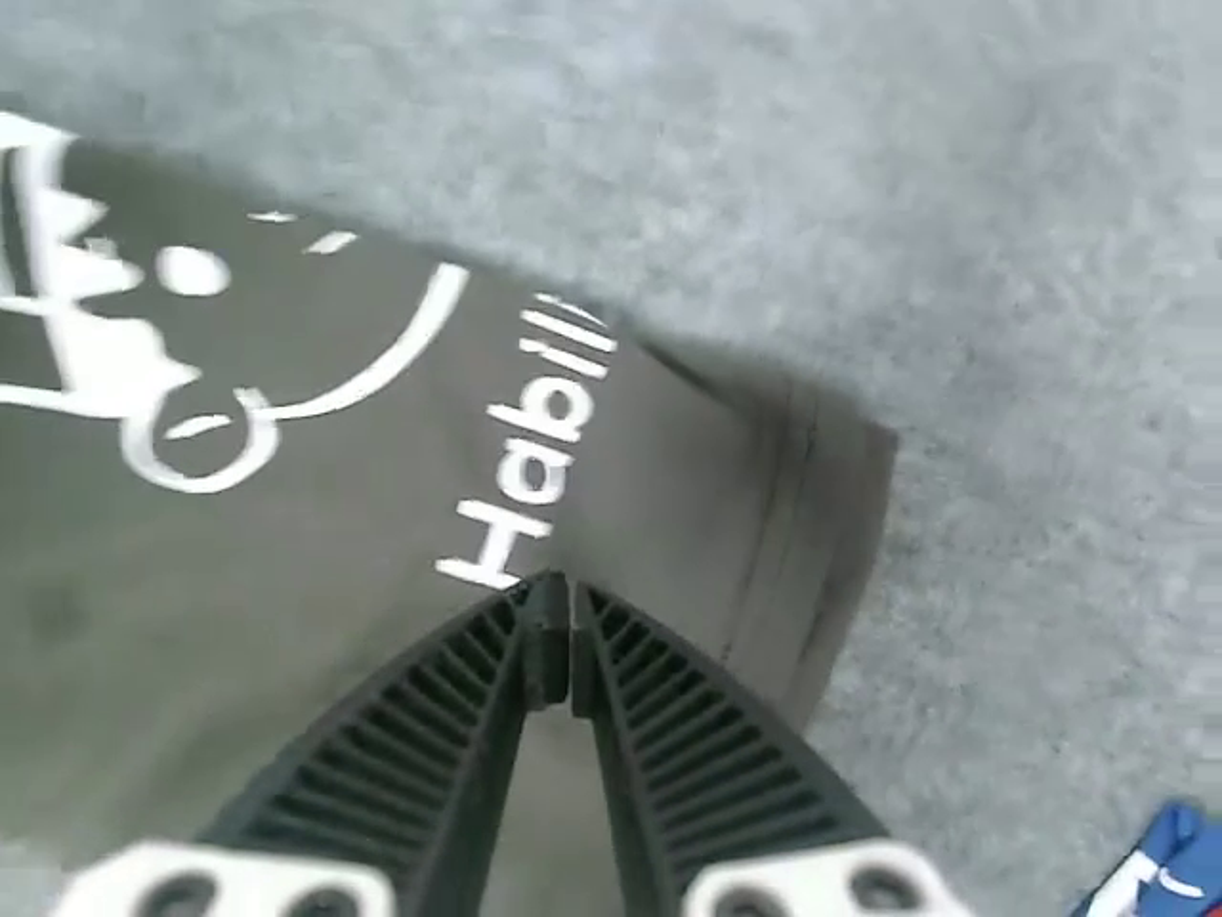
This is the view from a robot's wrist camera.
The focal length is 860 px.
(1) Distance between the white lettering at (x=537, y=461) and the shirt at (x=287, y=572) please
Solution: Around 58 millimetres
